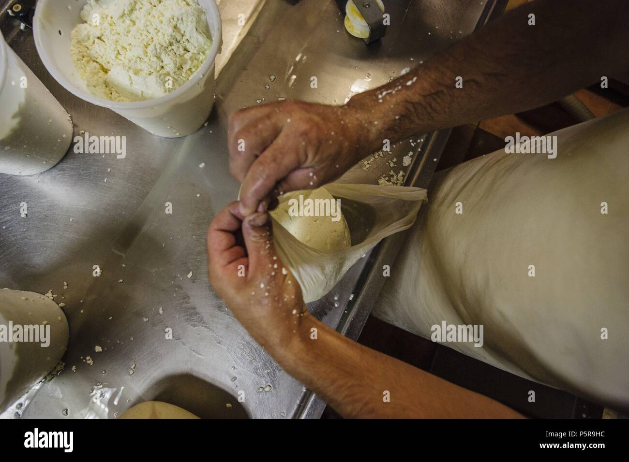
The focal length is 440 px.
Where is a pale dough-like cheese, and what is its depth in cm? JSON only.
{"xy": [314, 225], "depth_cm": 50.1}
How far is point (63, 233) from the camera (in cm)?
54.0
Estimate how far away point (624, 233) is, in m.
0.31
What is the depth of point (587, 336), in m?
0.33
